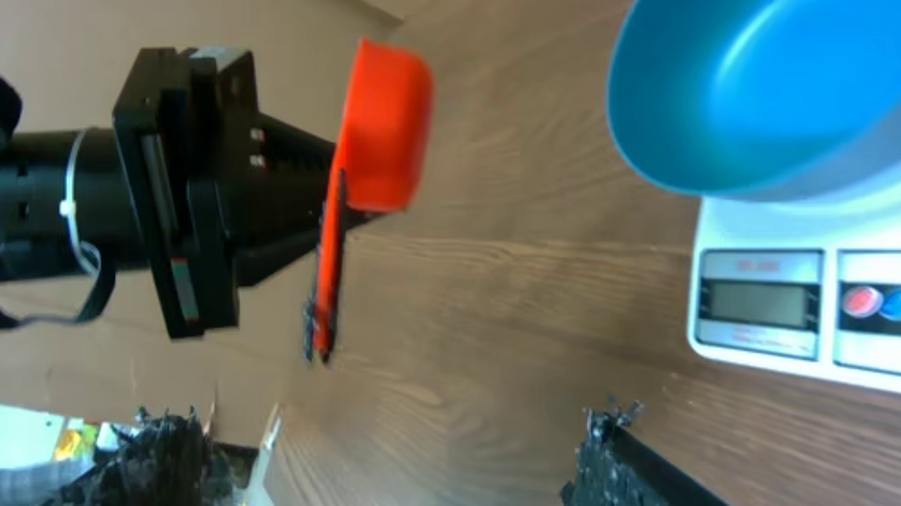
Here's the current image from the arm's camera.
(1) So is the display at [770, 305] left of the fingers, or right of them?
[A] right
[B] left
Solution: A
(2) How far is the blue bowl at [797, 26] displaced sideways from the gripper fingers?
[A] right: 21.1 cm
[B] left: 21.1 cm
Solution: A
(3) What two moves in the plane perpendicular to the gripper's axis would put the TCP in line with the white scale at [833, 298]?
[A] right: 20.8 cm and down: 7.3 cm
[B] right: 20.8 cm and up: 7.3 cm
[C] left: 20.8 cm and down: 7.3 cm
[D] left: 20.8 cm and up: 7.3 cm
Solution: A
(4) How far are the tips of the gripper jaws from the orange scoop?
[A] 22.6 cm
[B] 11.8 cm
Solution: B
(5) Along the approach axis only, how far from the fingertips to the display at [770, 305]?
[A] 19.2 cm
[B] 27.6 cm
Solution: A
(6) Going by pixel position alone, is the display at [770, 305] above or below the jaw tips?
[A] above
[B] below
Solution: A
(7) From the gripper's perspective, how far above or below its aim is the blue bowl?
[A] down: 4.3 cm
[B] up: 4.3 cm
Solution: B
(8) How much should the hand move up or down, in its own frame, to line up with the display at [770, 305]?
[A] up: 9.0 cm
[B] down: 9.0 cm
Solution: B
